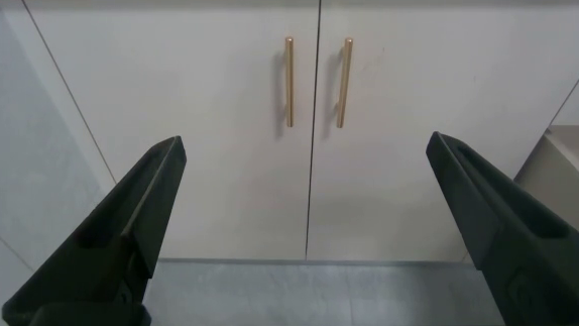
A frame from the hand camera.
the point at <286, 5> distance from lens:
41.6 cm
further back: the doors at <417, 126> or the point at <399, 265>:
the point at <399, 265>
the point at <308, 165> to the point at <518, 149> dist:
38.0 cm
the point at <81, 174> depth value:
60.0 cm
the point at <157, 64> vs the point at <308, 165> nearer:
the point at <157, 64>
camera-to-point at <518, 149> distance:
58.0 cm
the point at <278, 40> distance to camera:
44.9 cm
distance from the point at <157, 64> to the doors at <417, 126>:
42.8 cm
